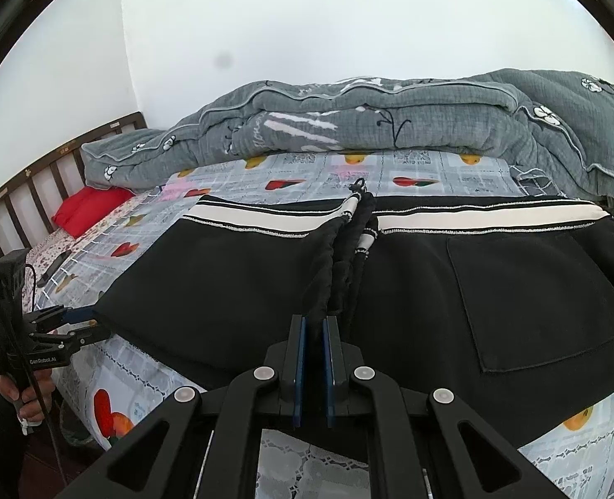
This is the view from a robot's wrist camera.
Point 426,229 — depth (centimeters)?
25.2 centimeters

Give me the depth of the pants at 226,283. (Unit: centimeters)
20.8 centimeters

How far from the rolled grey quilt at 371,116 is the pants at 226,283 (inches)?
16.8 inches

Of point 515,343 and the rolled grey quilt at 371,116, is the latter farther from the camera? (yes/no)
yes

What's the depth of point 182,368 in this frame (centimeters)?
15.5 centimeters

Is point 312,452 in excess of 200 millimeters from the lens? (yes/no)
no

